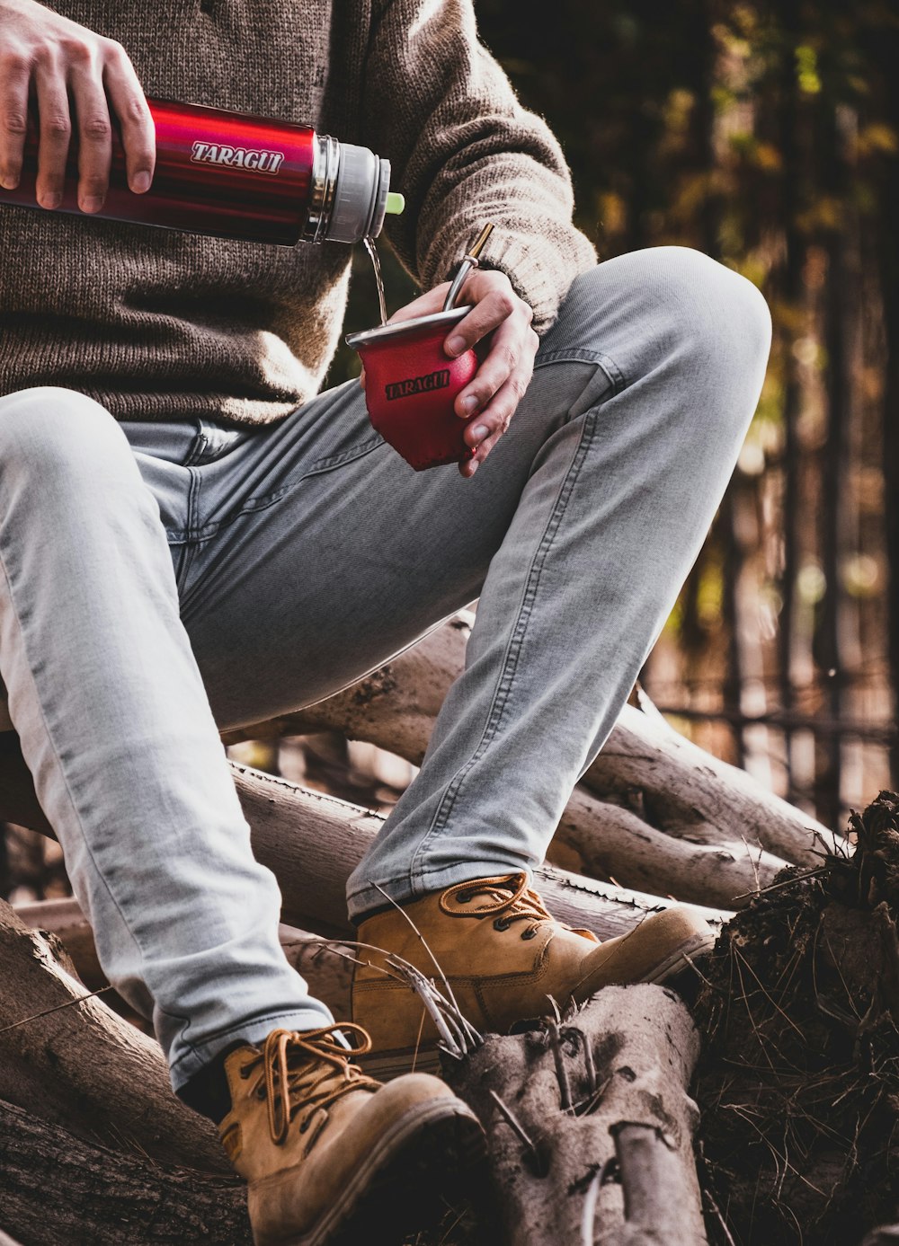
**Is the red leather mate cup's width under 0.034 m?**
No.

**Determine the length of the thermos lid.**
Roughly 0.07 m.

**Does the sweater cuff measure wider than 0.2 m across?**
No.

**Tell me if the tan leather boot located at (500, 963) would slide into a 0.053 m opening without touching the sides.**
No.

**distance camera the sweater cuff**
Roughly 1.45 m.

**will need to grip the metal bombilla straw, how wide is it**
Roughly 0.01 m.

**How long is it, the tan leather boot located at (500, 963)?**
Roughly 0.25 m.

